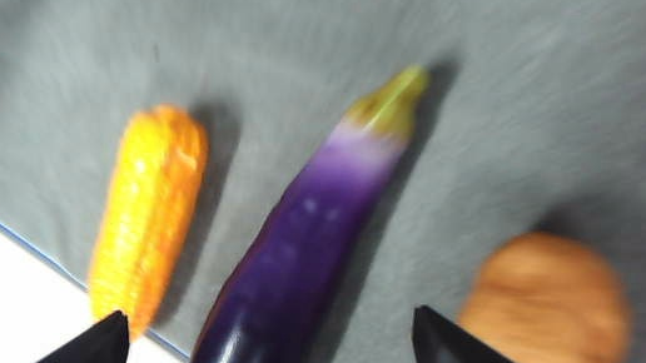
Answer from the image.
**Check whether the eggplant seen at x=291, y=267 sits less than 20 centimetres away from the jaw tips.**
yes

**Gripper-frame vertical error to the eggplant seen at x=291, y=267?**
down: 5.0 centimetres

